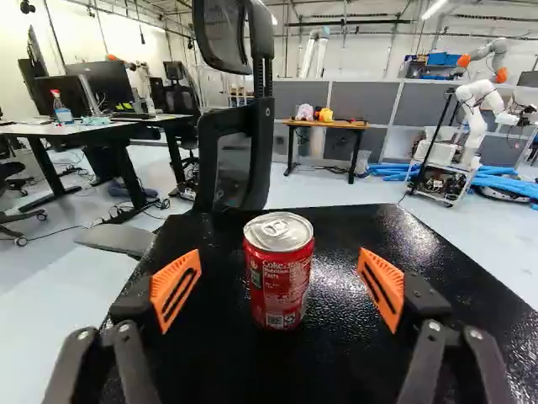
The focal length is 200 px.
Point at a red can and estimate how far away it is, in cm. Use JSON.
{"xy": [279, 237], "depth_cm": 15.4}
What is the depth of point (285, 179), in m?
2.797
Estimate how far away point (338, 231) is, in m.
0.342
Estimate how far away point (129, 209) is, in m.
1.910
